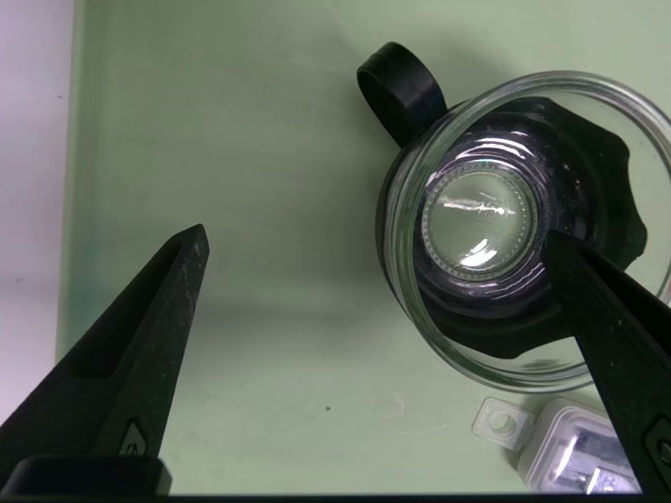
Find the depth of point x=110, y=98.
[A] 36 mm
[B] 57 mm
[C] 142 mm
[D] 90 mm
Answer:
[C]
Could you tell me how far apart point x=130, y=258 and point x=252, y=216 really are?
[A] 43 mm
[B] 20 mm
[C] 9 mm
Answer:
[A]
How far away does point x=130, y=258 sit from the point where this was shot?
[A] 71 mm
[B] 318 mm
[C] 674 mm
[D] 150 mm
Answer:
[D]
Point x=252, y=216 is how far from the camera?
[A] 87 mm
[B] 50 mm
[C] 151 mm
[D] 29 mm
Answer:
[C]
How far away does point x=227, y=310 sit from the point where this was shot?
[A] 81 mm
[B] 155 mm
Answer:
[B]
